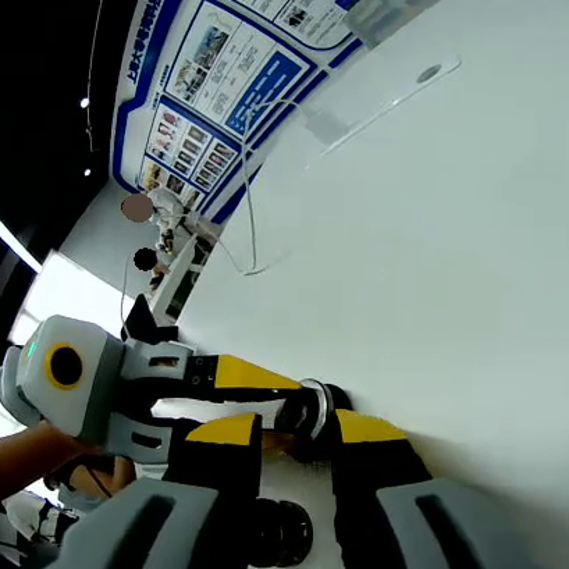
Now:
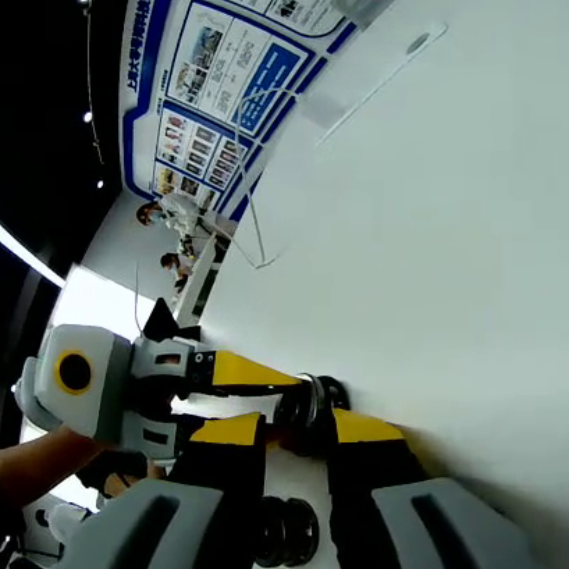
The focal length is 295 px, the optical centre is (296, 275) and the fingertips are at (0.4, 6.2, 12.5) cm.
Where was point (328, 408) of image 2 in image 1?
[331, 413]
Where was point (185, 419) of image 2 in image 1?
[179, 422]
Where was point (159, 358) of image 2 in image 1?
[153, 360]
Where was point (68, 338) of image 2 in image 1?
[62, 331]
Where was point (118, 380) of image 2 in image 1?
[108, 380]
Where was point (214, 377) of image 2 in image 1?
[217, 380]
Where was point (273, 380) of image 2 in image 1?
[277, 384]
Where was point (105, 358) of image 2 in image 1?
[96, 355]
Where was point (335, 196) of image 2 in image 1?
[337, 213]
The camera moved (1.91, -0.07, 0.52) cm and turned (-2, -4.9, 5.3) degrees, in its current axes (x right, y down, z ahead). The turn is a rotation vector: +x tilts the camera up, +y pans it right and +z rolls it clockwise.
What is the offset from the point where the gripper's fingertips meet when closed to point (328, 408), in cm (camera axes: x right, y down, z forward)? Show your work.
In image 1: (331, 413)
Lens distortion: noticeable, but triangulation still works here
Without the rotation = (331, 413) rotated by (2, 4.9, -5.3) degrees = (368, 398)
Disparity in x = 368 - 328 = 40 px
Pixels from centre = 368 - 296 = 72 px
Depth = (focal length · move right - pixels from centre · move ahead) / disparity = (295 · 1.91 - 72 · 0.52) / 40 = (563.45 - 37.44) / 40 = 526.01 / 40 = 13.2 cm
Right of the camera ≈ 1.6 cm
Down from the camera ≈ 6.4 cm
Offset = (right, down, depth) - fingertips = (1.6, 6.4, 13.2) - (0.4, 6.2, 12.5) = (1.2, 0.2, 0.7) cm
Between the fingers? maybe
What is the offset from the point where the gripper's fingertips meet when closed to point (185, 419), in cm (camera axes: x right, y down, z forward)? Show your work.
In image 1: (179, 422)
Lens distortion: noticeable, but triangulation still works here
Without the rotation = (179, 422) rotated by (2, 4.9, -5.3) degrees = (222, 414)
Disparity in x = 222 - 185 = 37 px
Pixels from centre = 222 - 296 = -74 px
Depth = (focal length · move right - pixels from centre · move ahead) / disparity = (295 · 1.91 - (-74) · 0.52) / 37 = (563.45 - (-38.48)) / 37 = 601.93 / 37 = 16.3 cm
Right of the camera ≈ -7.1 cm
Down from the camera ≈ 9.2 cm
Offset = (right, down, depth) - fingertips = (-7.1, 9.2, 16.3) - (0.4, 6.2, 12.5) = (-7.5, 3.0, 3.8) cm
Between the fingers? no
